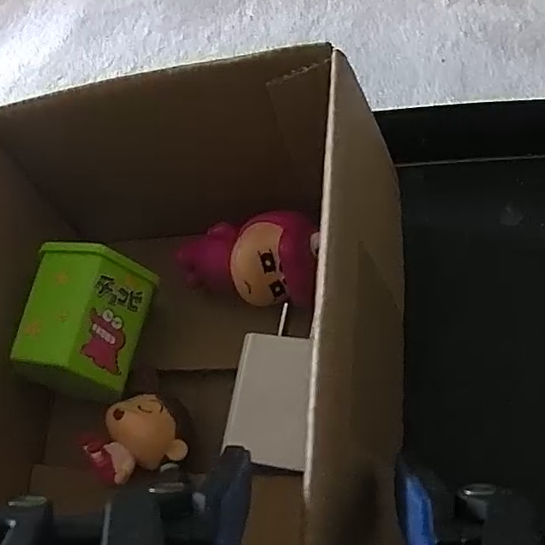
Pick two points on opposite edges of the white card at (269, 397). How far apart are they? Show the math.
Actual size: about 4.7 cm
Edge pixels: (264, 465), (274, 336)
Size in the image = sqrt((274 - 264)^2 + (465 - 336)^2) = 129 px
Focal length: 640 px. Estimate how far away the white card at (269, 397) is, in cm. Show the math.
Distance = focal length * actual size / size in the image = 640 * 4.7 / 129 = 23.3 cm
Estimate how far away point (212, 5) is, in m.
0.445
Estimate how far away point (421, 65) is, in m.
0.348
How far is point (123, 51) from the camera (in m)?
0.440
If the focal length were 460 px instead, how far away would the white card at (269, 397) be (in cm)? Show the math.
Distance = focal length * actual size / size in the image = 460 * 4.7 / 129 = 16.8 cm
